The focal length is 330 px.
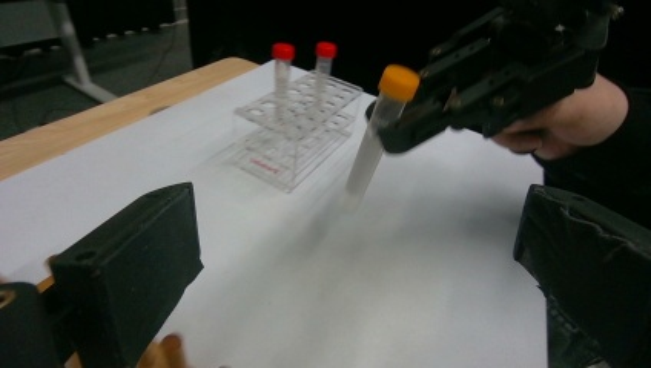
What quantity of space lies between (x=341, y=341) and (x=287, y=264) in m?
0.080

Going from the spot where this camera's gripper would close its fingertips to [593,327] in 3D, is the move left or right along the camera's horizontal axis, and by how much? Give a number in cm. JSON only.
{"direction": "right", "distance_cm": 4.4}

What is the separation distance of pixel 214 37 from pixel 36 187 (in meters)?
1.306

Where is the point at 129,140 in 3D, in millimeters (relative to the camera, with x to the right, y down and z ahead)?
(-233, -53, 394)

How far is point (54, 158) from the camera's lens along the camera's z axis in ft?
1.152

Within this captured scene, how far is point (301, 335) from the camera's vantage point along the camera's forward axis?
0.251 meters

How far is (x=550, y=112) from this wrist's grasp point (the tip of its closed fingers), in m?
0.172

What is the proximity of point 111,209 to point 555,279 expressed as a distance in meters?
0.347

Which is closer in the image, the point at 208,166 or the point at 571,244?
the point at 571,244

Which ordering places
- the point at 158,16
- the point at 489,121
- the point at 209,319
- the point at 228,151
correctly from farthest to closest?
the point at 158,16 > the point at 228,151 > the point at 209,319 > the point at 489,121

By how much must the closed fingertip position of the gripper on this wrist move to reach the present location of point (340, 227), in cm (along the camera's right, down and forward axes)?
(0.5, 3.6, 22.7)

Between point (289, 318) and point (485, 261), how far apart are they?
0.675ft

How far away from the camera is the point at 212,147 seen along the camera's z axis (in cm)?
40.8

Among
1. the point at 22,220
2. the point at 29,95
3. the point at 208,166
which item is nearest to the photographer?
the point at 22,220

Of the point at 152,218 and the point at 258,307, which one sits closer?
the point at 152,218

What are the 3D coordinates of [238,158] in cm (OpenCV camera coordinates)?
(-10.4, -3.1, 39.9)

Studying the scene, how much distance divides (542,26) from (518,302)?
0.764 feet

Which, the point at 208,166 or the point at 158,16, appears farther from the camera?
the point at 158,16

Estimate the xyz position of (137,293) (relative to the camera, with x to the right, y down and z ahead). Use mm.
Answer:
(-37, 21, 65)

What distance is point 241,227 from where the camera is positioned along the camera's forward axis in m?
0.321

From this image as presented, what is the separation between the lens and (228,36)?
143.7cm

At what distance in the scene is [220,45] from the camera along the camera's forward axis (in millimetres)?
1462

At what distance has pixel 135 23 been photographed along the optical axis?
2145mm

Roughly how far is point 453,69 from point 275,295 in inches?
8.51

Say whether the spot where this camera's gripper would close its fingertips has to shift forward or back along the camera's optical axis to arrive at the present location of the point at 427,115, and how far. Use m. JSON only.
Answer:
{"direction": "forward", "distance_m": 0.083}

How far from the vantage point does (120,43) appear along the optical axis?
6.729 ft

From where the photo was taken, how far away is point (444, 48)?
0.756ft
